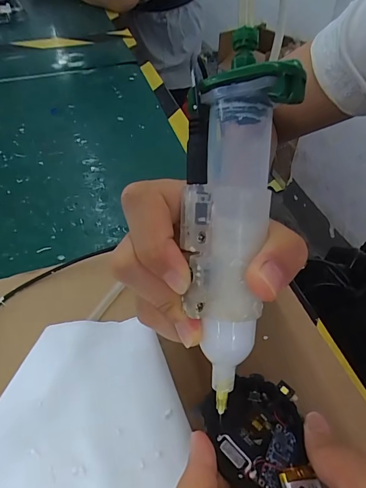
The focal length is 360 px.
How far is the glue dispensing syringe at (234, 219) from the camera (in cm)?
14.4
